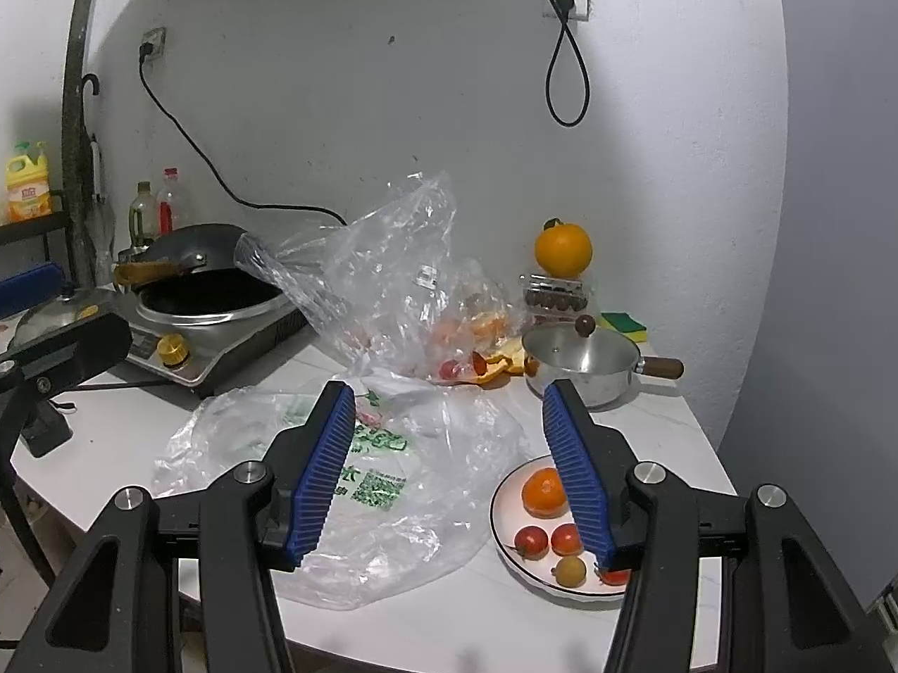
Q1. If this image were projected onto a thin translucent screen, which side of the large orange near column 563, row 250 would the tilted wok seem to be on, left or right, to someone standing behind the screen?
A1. Right.

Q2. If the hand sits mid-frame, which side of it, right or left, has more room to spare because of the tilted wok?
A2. Right.

